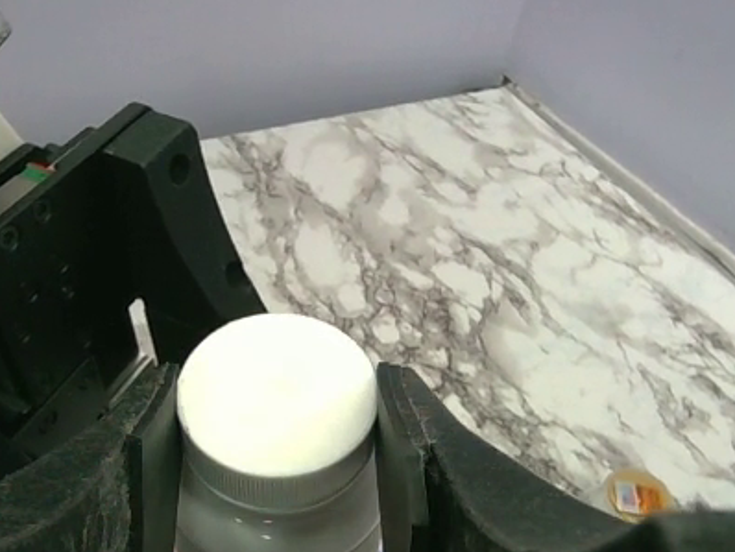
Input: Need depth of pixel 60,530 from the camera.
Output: Approx. 2.7 inches.
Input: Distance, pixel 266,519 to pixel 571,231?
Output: Approx. 24.7 inches.
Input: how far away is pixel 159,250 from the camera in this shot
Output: Approx. 6.7 inches.
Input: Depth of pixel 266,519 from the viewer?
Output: Approx. 5.2 inches.
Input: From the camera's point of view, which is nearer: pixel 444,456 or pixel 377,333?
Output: Pixel 444,456.
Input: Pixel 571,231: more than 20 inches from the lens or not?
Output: Yep.
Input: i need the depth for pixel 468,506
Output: Approx. 3.1 inches.
